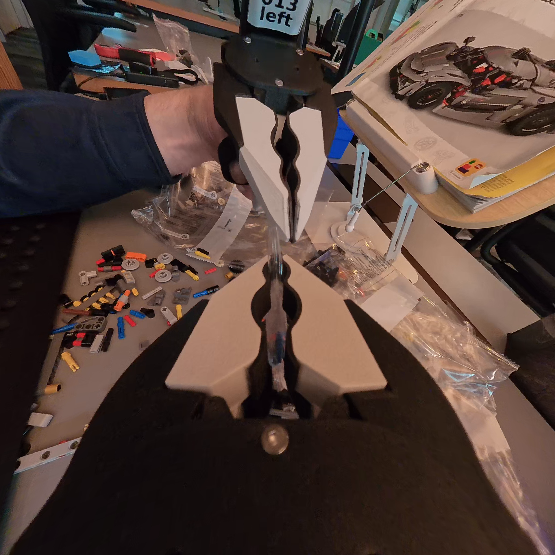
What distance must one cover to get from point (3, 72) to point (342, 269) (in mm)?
854

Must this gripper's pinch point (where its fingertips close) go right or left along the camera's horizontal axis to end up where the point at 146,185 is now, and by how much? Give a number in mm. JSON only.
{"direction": "left", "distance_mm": 161}

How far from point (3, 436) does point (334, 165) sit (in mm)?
710

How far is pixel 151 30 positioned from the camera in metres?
1.111

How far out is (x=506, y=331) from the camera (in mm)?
362

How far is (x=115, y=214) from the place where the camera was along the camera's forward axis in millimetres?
340

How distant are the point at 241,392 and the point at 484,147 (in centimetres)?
27.9

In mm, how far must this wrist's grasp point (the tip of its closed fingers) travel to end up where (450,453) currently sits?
121

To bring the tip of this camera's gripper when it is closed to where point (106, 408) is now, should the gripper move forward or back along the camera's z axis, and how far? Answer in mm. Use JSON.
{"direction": "back", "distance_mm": 94}

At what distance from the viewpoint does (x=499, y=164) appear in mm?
190

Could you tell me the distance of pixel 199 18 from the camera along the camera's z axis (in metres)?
1.311

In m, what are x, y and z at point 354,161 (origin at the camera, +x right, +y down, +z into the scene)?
(0.225, -0.340, 0.681)

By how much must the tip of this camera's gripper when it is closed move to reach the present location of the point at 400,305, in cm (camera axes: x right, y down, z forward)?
(14.4, 4.7, 12.0)

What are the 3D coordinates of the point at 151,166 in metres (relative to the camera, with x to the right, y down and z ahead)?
(-0.142, -0.124, 0.262)

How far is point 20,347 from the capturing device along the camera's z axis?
0.194 meters

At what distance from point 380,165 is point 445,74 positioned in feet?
1.542

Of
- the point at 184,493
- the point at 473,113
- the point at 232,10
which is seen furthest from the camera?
the point at 232,10

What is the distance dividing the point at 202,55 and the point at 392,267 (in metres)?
1.249

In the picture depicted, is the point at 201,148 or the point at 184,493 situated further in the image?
the point at 201,148

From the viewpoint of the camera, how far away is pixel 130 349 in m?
0.230

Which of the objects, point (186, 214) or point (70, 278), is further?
point (186, 214)

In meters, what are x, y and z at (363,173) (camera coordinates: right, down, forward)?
(0.149, -0.181, 0.404)

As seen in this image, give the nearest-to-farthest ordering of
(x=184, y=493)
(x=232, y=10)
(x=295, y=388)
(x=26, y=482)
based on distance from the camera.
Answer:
(x=184, y=493) < (x=295, y=388) < (x=26, y=482) < (x=232, y=10)

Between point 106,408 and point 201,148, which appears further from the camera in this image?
point 201,148

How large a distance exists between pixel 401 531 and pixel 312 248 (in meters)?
0.349

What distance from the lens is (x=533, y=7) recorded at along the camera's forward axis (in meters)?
0.228

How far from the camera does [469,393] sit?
0.238 m
